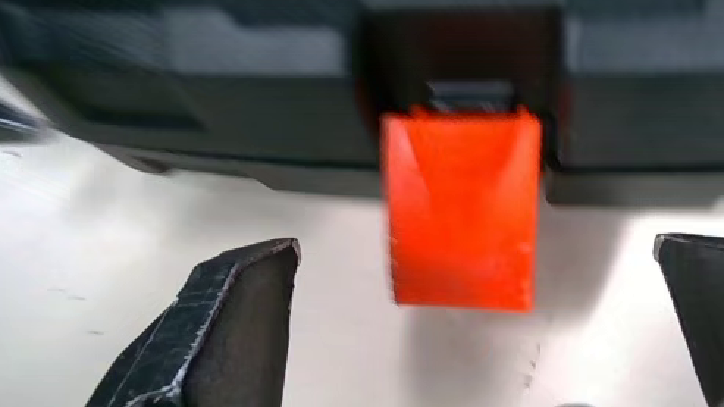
To grasp the orange latch, the gripper must open about 3 cm.
The orange latch appears at a camera distance of 10 cm.
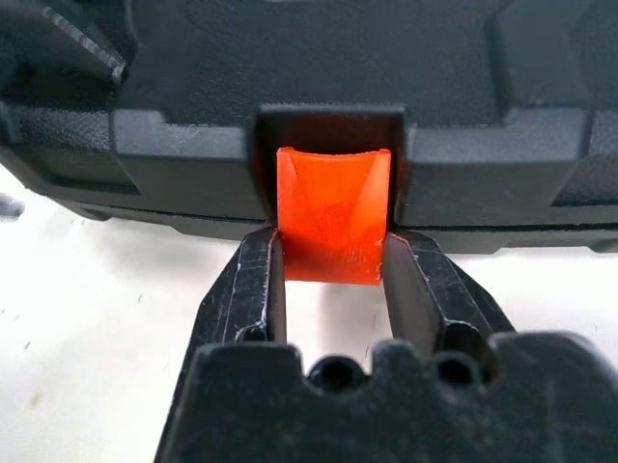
The orange latch appears at a camera distance of 10 cm.
